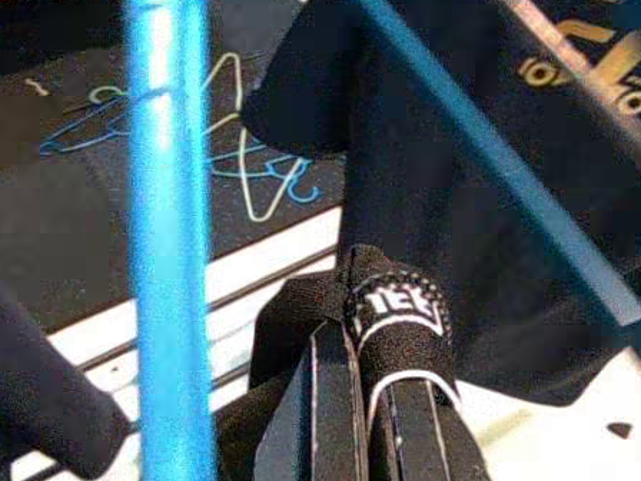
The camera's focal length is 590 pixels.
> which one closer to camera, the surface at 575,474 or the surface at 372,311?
the surface at 372,311
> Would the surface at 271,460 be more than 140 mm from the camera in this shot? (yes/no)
no
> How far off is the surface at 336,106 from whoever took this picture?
493 mm
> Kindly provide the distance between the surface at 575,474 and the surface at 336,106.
728 mm
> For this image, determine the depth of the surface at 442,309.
100 mm
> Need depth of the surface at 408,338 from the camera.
89 mm
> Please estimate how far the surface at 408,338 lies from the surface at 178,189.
41 mm
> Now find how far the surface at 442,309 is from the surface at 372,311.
13 mm
